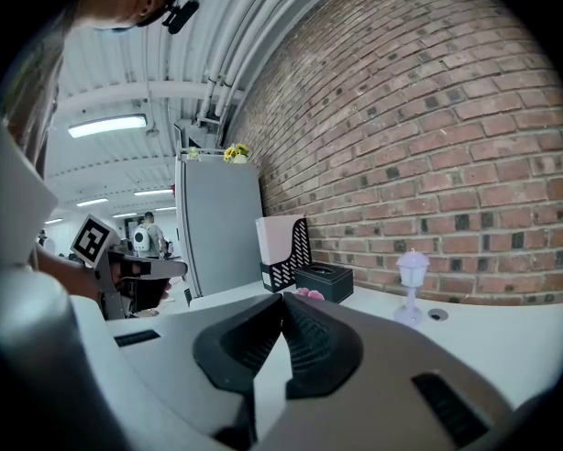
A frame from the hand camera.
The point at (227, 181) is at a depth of 871 mm.
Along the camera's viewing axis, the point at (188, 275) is 698 mm out.
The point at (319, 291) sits 451 mm from the camera.
